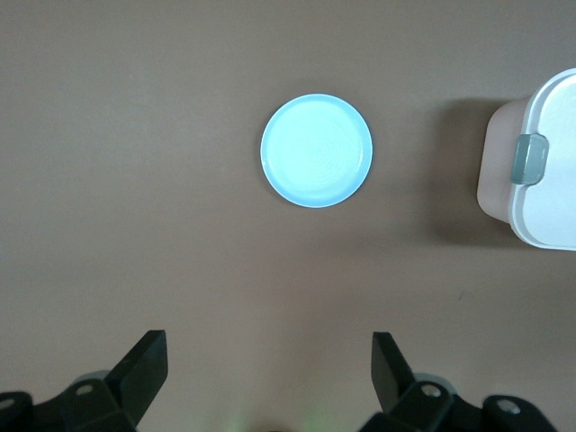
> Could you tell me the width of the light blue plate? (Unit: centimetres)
18.5 cm
